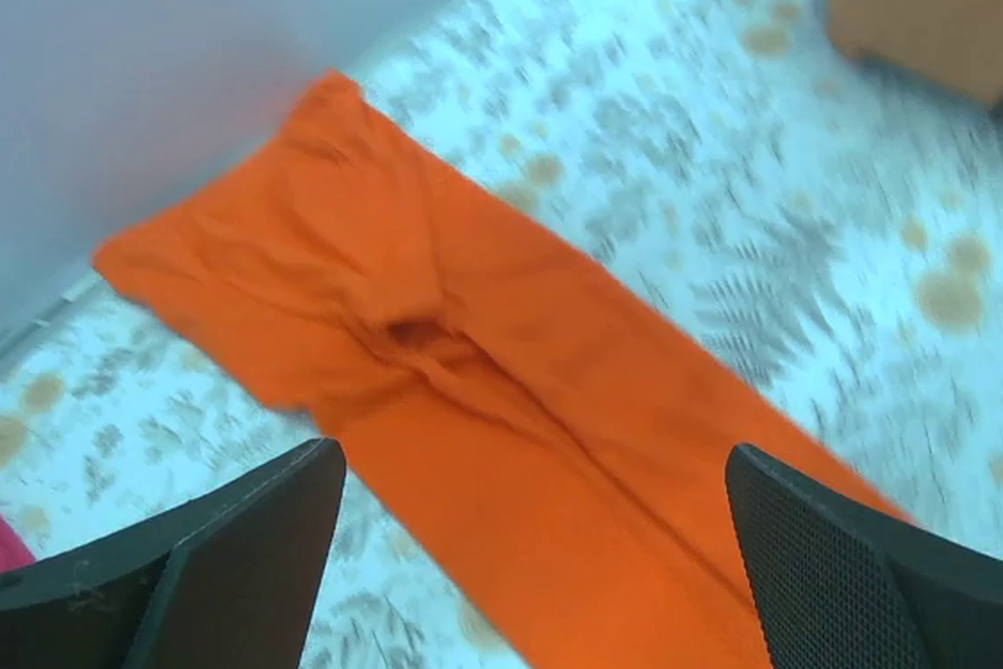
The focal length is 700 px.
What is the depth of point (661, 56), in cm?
57.6
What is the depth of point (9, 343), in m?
0.498
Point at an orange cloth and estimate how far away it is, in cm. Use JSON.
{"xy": [543, 429], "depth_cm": 44.5}
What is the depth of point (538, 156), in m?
0.541
